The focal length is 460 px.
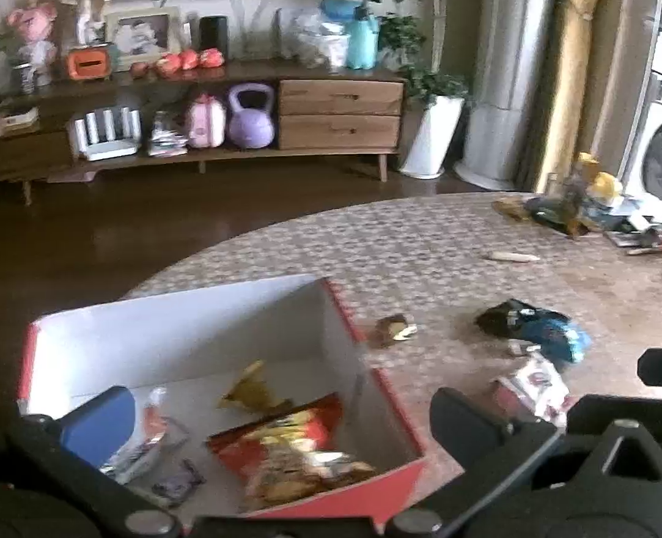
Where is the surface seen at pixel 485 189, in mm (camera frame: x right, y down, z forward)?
(730, -372, 2040)

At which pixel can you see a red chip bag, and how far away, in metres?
[290,456], 0.280 metres

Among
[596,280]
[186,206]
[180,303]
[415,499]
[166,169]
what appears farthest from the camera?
[166,169]

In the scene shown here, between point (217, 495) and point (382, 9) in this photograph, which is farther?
point (382, 9)

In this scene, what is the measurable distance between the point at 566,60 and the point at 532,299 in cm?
152.2

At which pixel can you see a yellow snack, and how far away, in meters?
[250, 392], 0.408 meters

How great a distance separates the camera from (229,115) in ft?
5.725

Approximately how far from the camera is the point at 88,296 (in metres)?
1.290

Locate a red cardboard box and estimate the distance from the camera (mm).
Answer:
[198, 334], 419 mm

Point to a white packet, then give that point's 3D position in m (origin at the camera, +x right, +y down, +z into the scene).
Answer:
(149, 438), at (-0.152, 0.144, 0.347)

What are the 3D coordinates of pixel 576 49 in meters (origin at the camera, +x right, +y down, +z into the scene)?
(1.061, -0.928, 1.574)

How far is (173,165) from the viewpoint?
78.15 inches

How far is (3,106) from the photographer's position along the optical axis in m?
1.408

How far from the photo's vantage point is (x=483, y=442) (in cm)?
11.0

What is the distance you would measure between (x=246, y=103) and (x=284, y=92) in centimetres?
17.7

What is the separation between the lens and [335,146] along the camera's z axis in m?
1.851

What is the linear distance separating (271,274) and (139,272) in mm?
963

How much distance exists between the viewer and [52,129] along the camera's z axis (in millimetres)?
1503

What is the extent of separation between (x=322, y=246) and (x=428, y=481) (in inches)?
15.10

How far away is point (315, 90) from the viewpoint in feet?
5.520

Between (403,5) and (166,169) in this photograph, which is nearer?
(403,5)
